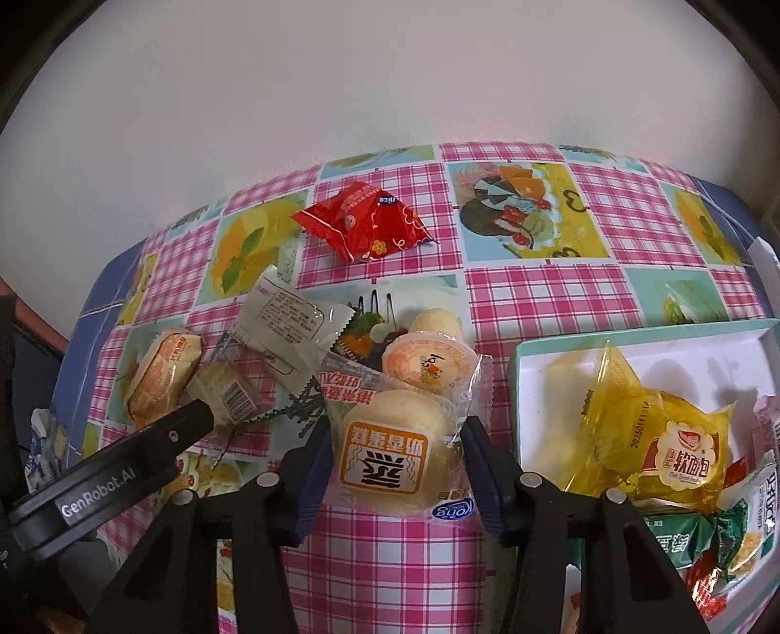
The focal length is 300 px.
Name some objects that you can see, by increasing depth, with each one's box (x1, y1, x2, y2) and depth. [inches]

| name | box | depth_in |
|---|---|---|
| red snack packet | [291, 182, 433, 262] | 6.7 |
| white snack packet | [229, 265, 354, 397] | 7.3 |

